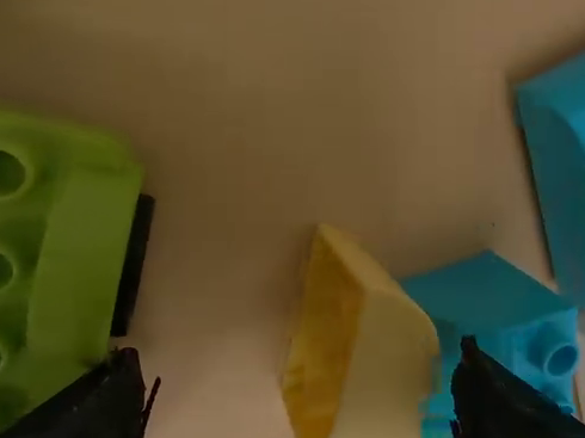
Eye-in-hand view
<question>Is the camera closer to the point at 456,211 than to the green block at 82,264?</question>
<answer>no</answer>
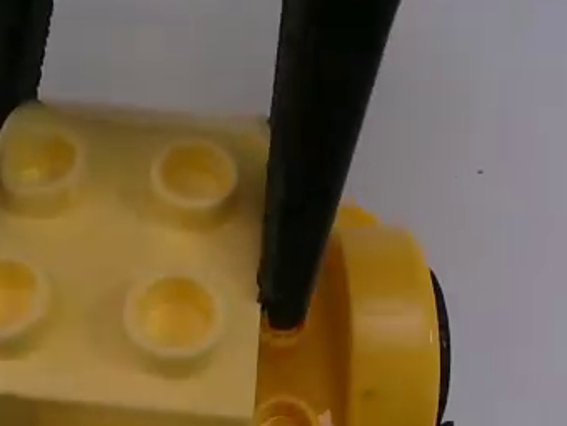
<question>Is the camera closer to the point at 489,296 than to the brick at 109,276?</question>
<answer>no</answer>
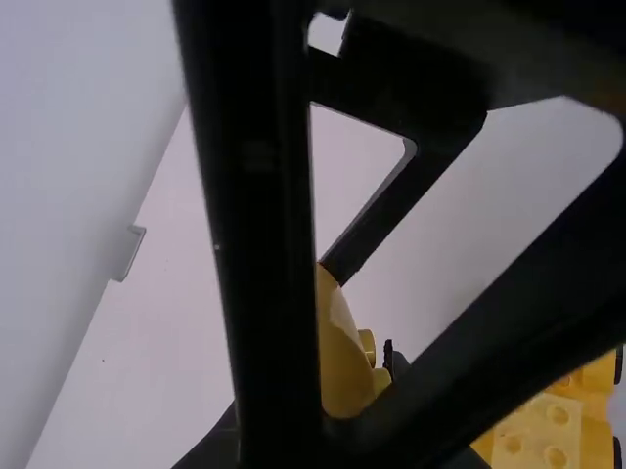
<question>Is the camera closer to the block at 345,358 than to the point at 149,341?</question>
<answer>yes</answer>
